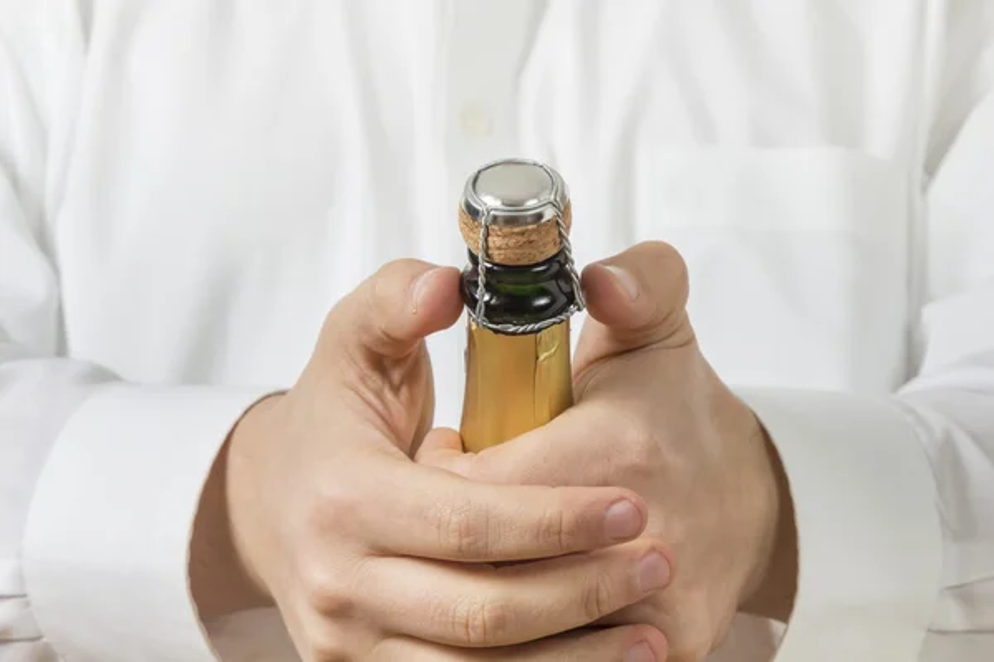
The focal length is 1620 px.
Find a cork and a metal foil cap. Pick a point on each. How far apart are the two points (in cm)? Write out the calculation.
Cork: at (516, 239), depth ~ 46.1 cm
Metal foil cap: at (516, 212), depth ~ 45.8 cm
Offset across the image ~ 0.7 cm
Depth offset = 46.1 - 45.8 = 0.3 cm
Total distance = sqrt(offset across the image**2 + depth offset**2) = sqrt(0.7**2 + 0.3**2) = 0.8 cm
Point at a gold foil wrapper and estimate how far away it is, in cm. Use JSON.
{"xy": [514, 383], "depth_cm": 51.4}
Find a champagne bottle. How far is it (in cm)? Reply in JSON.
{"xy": [516, 302], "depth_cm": 47.3}
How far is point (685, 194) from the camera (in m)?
0.77
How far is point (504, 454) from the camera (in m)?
0.54
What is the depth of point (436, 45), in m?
0.77
